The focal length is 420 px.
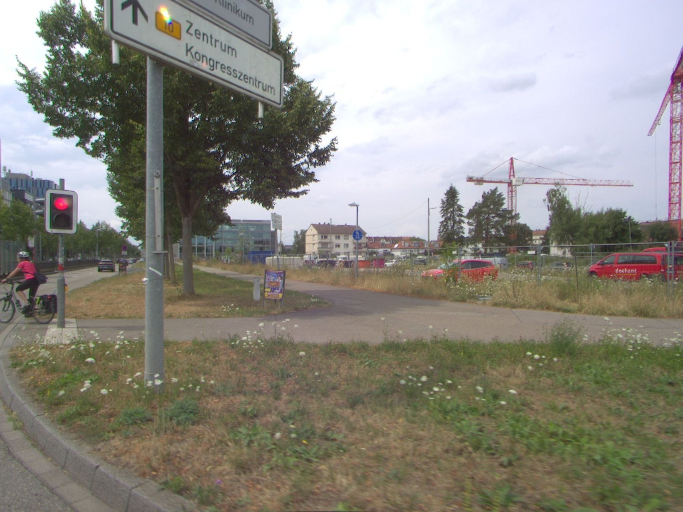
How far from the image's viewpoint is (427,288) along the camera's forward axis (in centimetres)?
1822

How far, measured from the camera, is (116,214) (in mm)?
33941

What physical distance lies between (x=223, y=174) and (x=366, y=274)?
9.64 meters

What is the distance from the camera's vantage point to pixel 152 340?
292 inches

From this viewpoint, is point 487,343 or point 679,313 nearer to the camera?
point 487,343

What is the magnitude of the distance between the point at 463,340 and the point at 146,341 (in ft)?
19.1

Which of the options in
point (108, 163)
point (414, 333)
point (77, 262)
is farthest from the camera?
point (77, 262)

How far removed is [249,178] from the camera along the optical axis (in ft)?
46.1

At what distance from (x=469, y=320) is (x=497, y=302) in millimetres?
3264

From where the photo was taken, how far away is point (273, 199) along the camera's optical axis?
45.5 feet

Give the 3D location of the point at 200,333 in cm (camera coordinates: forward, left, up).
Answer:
(904, 310, -163)

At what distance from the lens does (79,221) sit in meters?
9.82

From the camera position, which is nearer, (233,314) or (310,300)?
(233,314)

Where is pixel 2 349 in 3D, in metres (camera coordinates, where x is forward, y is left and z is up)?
(7.11, 5.99, -1.59)

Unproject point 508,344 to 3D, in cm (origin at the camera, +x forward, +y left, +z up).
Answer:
(738, -288, -148)

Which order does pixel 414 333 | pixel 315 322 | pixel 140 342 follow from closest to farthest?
pixel 140 342 < pixel 414 333 < pixel 315 322

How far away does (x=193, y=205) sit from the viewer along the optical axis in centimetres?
1633

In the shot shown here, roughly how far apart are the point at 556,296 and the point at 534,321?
3119mm

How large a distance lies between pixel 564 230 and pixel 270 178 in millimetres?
62888

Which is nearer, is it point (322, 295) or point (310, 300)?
point (310, 300)

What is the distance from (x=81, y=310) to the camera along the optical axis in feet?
41.0

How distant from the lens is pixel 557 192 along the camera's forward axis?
65.7m

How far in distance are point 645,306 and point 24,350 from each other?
13.8m
